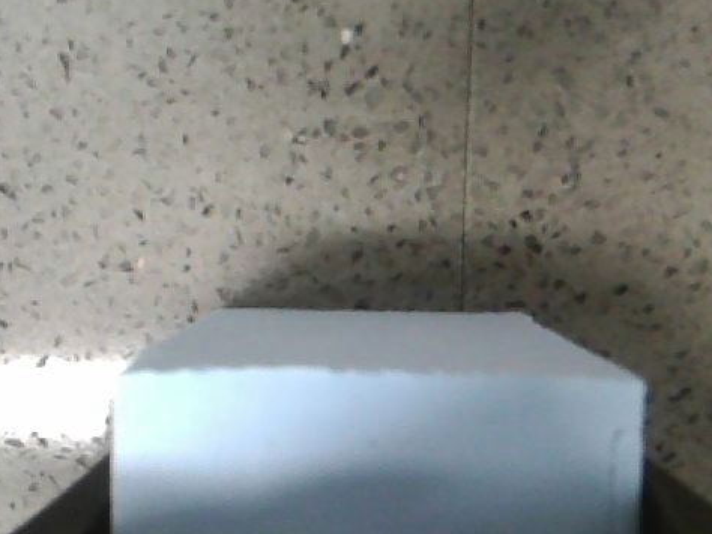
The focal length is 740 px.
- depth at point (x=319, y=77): 5 inches
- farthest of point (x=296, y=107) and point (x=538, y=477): Point (x=296, y=107)
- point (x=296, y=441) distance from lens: 3 inches
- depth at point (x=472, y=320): 5 inches
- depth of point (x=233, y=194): 6 inches
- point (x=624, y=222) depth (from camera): 6 inches
